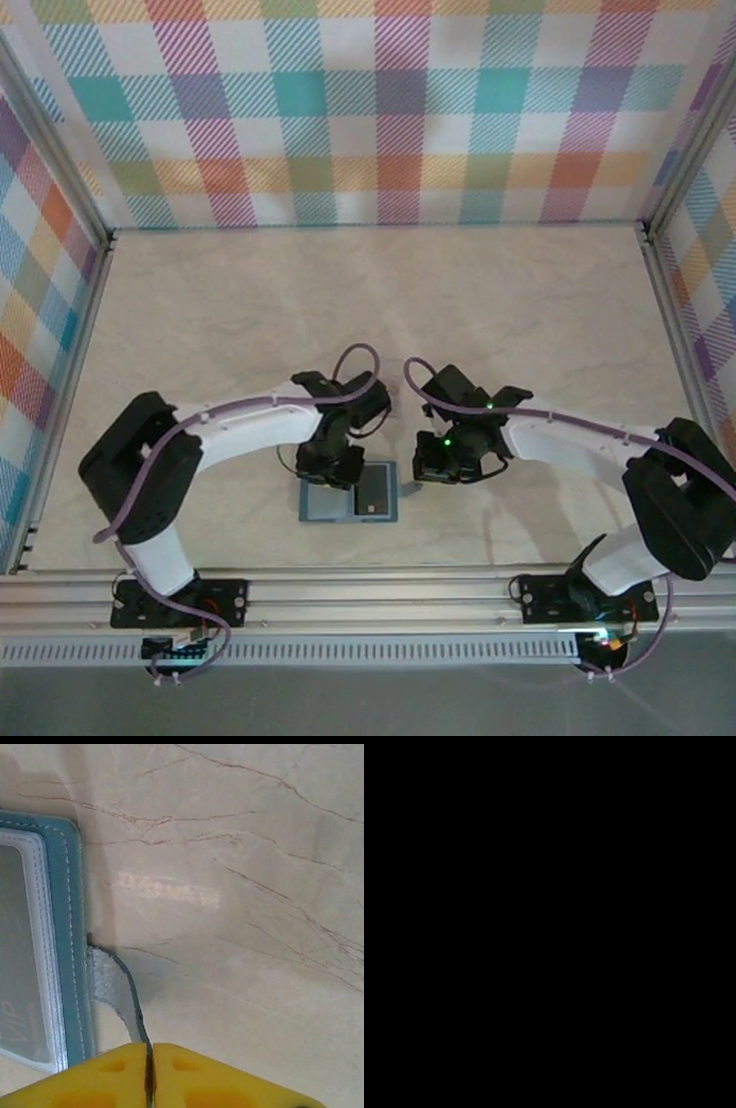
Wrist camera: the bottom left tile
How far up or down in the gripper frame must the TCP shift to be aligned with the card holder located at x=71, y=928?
Up by 0.4 inches.
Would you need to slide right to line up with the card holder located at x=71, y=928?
No.
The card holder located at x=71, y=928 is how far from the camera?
Approx. 5.1 inches.
